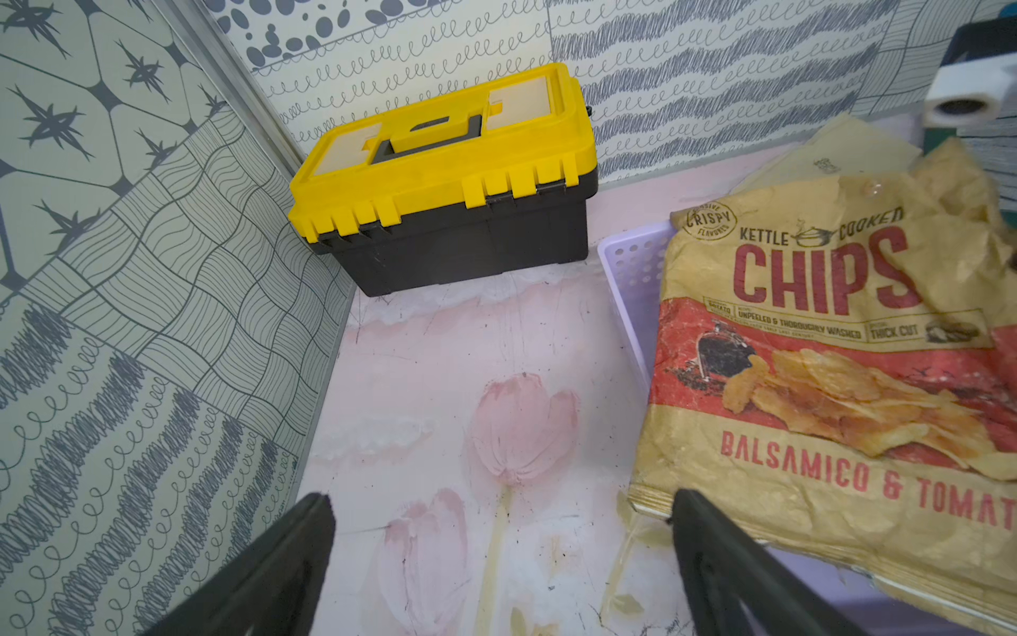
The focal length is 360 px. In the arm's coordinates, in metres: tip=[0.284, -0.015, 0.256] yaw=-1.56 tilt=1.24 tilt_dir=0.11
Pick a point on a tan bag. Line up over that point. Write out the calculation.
Tan bag: pixel (831, 412)
Where the gripper would land: (590, 611)
Error right in the picture ~ 0.171 m
Error up in the picture ~ 0.081 m
Picture right, in the arm's axes = (cos(yaw), sin(yaw)) = (cos(-1.56), sin(-1.56)) = (0.011, -1.000)
Picture up, in the arm's axes = (-sin(yaw), cos(yaw)) = (1.000, 0.011)
Move = error right * picture right + error up * picture up = 0.171 * (0.011, -1.000) + 0.081 * (1.000, 0.011) = (0.083, -0.170) m
Target = tip + move = (0.284, -0.015) + (0.083, -0.170) = (0.367, -0.185) m
Distance to move = sqrt(0.083**2 + (-0.170)**2) = 0.189 m
Lined up to begin with (within 0.02 m)? 0.189 >= 0.02, so no
